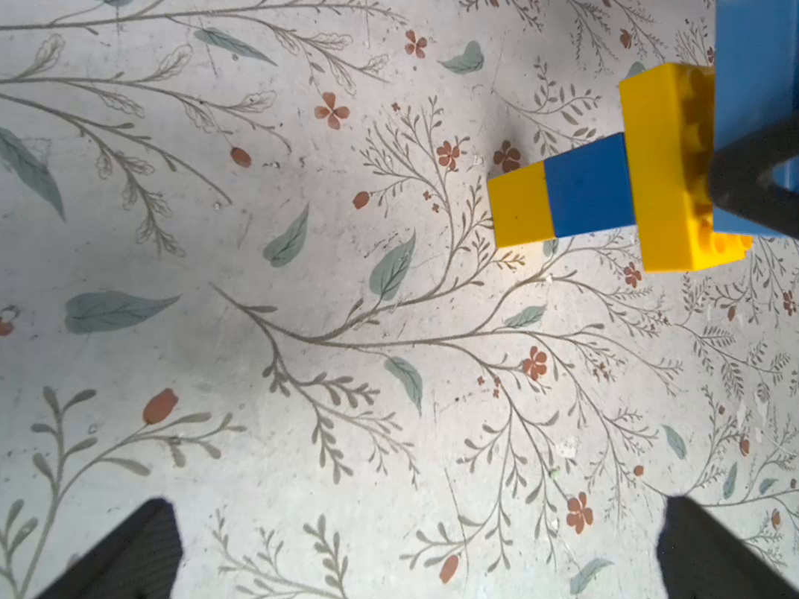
1. Would the blue toy block at pixel (587, 174) be right of centre in a horizontally flipped copy of this image?
Options: no | yes
no
2. In the camera image, with column numbers increasing rightward, does the yellow brick at pixel (666, 97) have a smaller or larger column number than the gripper?
Options: larger | smaller
larger
3. Which side of centre, left or right, is the only one the blue toy block at pixel (587, 174) is present in?
Options: left | right
right
4. If a grasp were aimed at the exact centre of this view, on which side of the yellow brick at pixel (666, 97) would the gripper close, left or right?
Options: right | left
left
